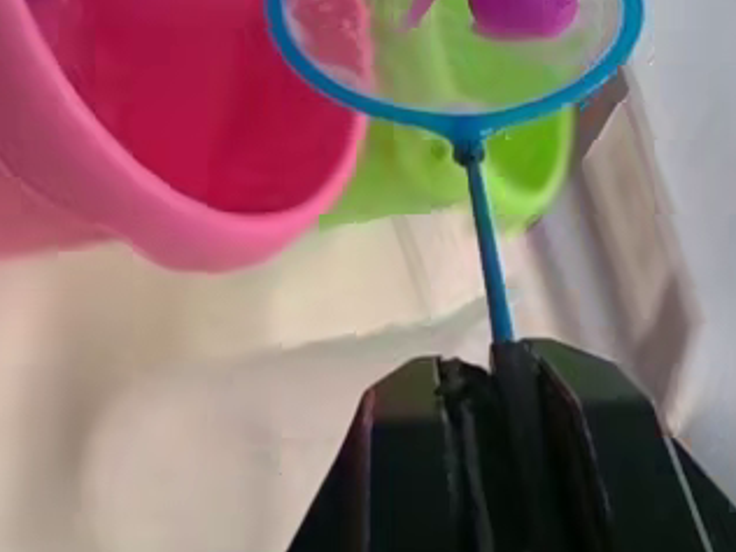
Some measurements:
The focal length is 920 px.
Give me the range from the camera to the surface at [427, 546]. No need to be exact. Looks like 6 cm.
what is distance of the surface at [569, 399] to the camera
No need to be exact. Its depth is about 7 cm.
depth of the surface at [96, 469]
No need to be exact. 25 cm or so.
From the surface at [618, 378], how far is the surface at [508, 15]? No need to be exact. Close to 12 cm.
Which is further into the scene, the surface at [129, 401] or the surface at [525, 185]? the surface at [525, 185]
Is it the surface at [618, 378] or the surface at [508, 15] that's closer to the camera? I'd say the surface at [618, 378].
